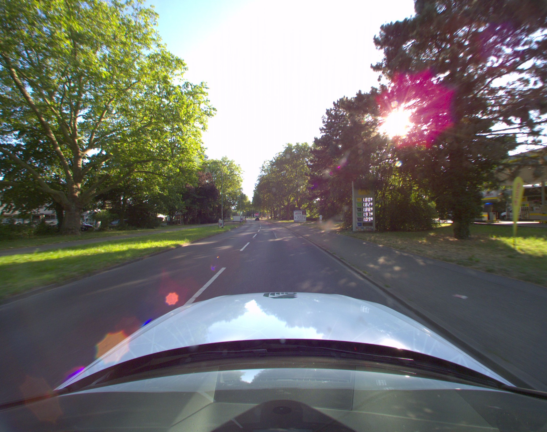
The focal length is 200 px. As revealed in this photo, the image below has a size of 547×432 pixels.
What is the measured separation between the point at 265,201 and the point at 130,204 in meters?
50.1

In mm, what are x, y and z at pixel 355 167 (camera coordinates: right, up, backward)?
(5509, 3290, -14439)

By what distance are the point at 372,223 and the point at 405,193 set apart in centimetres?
377

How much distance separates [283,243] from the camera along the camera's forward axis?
11.5 metres

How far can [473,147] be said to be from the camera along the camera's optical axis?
833 cm

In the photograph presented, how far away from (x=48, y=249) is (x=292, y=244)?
41.3ft

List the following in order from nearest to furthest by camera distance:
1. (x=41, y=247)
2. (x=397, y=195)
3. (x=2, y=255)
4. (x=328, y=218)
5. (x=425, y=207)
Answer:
(x=2, y=255) → (x=41, y=247) → (x=397, y=195) → (x=425, y=207) → (x=328, y=218)

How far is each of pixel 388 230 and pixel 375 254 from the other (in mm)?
10612

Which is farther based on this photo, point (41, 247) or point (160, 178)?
point (160, 178)

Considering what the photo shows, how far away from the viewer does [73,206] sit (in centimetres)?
1683

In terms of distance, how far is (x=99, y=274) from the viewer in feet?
19.8

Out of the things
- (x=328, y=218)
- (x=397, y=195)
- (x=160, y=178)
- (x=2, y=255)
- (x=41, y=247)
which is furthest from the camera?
(x=328, y=218)

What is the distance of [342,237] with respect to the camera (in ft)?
45.1

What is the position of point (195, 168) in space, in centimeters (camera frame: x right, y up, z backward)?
(-802, 445, -1996)

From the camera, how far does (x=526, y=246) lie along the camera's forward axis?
23.9ft

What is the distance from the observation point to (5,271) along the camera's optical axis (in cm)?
556

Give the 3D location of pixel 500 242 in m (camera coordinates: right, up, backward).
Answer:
(9.15, -1.14, -8.39)

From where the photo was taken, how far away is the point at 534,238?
8947 millimetres

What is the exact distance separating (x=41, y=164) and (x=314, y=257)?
26368 mm

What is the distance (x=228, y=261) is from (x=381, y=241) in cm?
789

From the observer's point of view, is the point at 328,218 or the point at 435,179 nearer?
the point at 435,179

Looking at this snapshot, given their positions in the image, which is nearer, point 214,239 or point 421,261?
point 421,261

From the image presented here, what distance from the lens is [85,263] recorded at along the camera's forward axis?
6644mm
